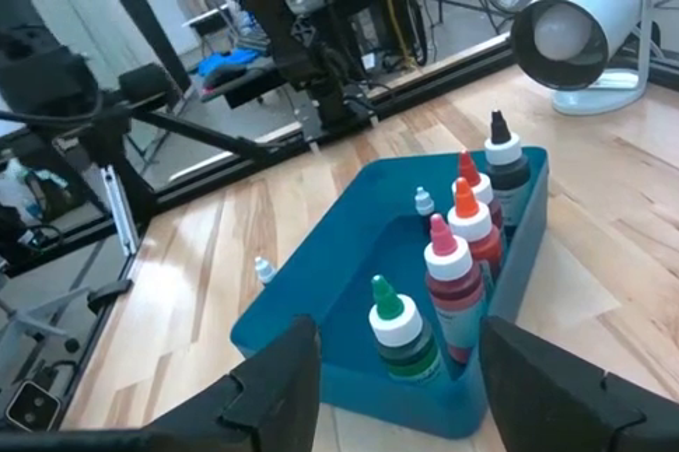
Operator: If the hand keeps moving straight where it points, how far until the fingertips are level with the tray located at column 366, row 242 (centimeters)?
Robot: Approx. 36 centimeters.
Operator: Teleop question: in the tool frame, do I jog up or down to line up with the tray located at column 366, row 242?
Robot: In the end effector's frame, the vertical direction toward the tray located at column 366, row 242 is down.
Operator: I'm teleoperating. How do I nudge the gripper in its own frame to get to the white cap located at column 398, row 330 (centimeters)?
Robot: Right by 1 centimeter, then down by 7 centimeters, then forward by 12 centimeters.
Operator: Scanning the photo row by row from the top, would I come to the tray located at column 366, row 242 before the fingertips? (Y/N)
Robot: Y.
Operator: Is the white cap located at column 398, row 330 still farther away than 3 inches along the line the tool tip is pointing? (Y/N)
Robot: Y.
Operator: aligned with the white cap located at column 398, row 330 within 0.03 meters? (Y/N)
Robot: N.
